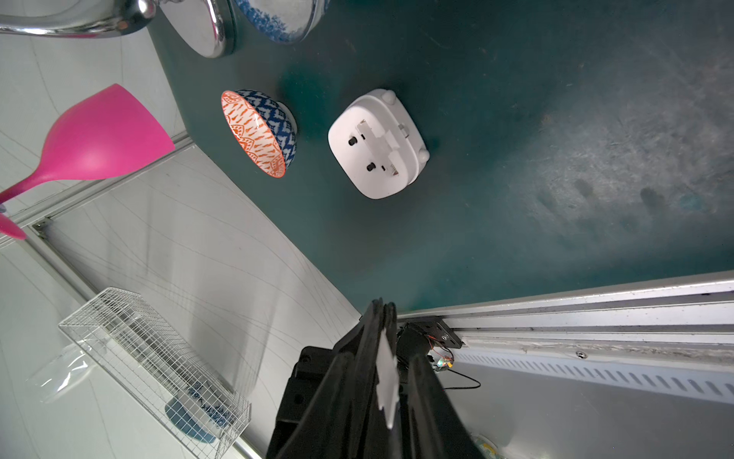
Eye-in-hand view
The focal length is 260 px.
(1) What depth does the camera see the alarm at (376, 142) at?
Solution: Roughly 24.1 centimeters from the viewpoint.
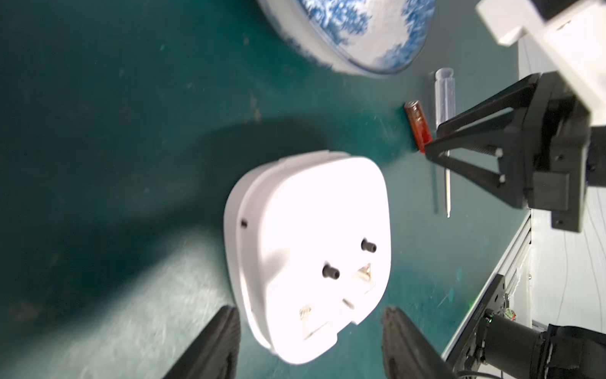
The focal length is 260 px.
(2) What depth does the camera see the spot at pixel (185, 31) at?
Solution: Roughly 11.2 centimeters from the viewpoint.
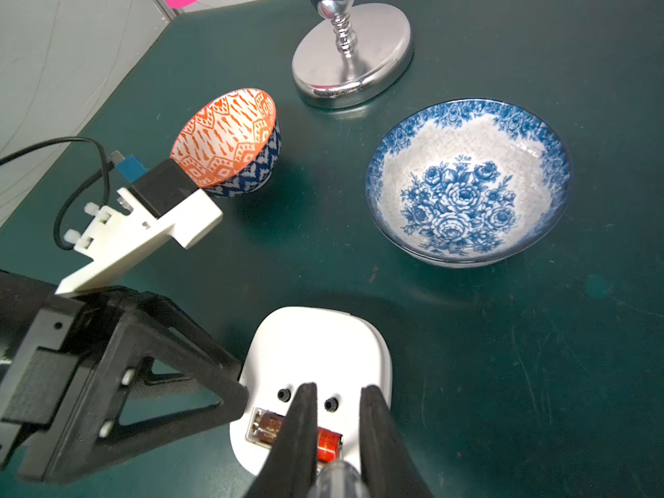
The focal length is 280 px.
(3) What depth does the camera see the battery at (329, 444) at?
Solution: Roughly 15.4 centimeters from the viewpoint.
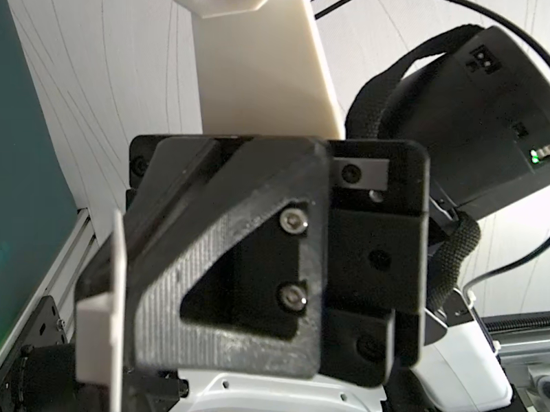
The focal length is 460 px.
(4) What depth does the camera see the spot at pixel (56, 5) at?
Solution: Roughly 54.2 centimeters from the viewpoint.
